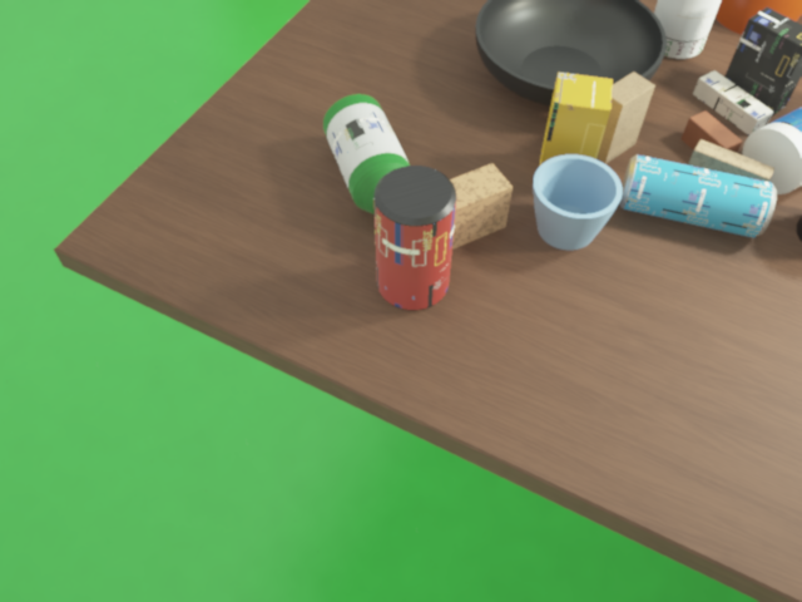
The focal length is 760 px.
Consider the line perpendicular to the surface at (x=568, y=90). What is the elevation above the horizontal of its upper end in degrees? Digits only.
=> 90
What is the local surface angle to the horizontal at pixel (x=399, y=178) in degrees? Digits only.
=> 0
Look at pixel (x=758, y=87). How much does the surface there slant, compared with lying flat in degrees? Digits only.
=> 90
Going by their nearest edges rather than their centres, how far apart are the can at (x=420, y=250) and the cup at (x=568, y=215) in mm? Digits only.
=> 92
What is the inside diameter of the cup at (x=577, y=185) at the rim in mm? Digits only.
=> 71
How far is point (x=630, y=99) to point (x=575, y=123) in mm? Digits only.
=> 72
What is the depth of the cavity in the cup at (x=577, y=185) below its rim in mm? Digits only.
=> 52
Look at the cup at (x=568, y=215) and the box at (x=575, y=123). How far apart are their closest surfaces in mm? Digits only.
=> 15
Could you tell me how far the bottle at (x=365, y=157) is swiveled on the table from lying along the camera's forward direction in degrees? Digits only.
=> 20
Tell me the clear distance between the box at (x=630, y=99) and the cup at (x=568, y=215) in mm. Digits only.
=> 61
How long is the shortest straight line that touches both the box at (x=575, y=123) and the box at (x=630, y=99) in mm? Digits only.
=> 6
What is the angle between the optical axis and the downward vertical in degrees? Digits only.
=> 36
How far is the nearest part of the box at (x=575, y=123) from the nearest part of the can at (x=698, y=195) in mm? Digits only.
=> 32
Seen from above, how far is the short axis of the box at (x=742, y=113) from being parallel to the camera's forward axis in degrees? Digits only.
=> 56
